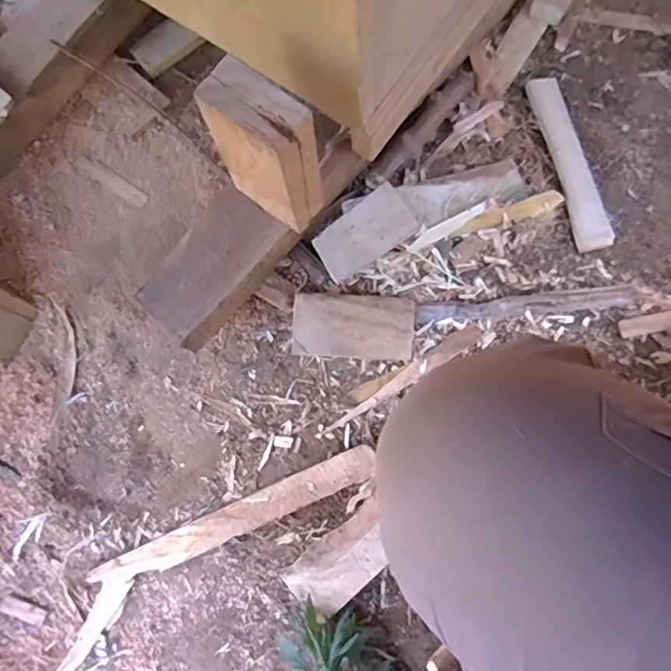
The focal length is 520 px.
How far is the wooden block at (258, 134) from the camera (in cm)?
63.7
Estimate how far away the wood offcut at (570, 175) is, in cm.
77.9
